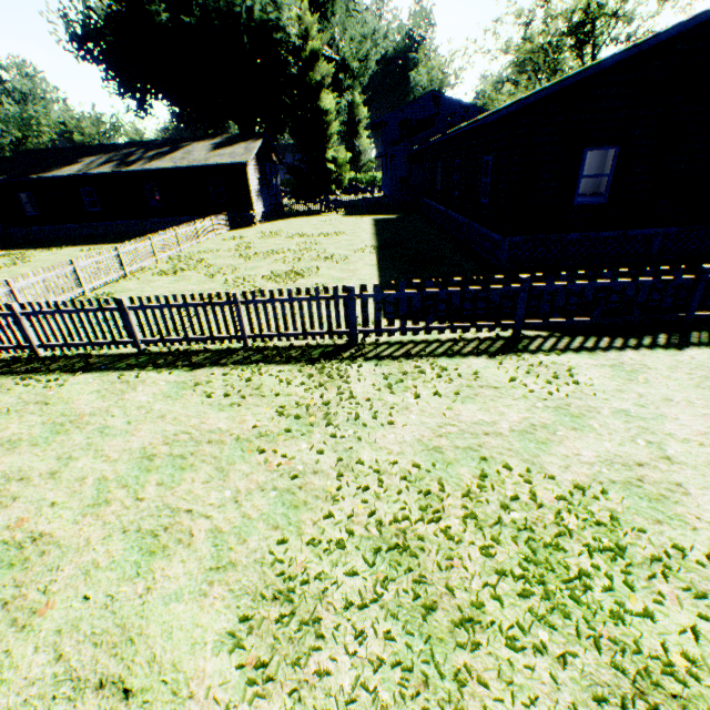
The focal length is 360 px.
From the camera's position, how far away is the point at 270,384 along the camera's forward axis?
659cm

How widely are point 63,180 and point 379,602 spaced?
35924 mm

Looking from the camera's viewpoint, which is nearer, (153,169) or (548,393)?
(548,393)

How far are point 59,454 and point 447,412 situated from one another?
19.1ft

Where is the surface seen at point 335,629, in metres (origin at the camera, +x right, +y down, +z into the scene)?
(-0.16, 2.31, 2.98)

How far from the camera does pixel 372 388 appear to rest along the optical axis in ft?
20.5

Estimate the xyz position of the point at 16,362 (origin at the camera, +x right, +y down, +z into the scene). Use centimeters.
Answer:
(-778, 17, 815)

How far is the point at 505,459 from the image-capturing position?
15.0 ft

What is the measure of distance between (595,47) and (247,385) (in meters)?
55.5

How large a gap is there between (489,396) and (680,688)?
369cm

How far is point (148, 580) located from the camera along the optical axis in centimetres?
346

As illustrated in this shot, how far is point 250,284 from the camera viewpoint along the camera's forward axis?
12.7m

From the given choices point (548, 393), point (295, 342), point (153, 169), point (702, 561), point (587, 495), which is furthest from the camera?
point (153, 169)

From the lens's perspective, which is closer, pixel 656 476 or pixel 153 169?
pixel 656 476

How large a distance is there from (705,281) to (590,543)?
674cm

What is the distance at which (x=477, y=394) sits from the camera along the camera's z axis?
5879mm

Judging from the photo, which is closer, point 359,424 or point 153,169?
point 359,424

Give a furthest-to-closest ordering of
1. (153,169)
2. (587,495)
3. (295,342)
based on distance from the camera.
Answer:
(153,169)
(295,342)
(587,495)

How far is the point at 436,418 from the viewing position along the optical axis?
538cm

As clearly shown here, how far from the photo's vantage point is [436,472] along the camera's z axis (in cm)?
445

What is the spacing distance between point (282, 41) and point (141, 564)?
42351mm

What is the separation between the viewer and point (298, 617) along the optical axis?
309 cm

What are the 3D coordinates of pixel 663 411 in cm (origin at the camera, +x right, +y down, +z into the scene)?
(453, 82, 521)
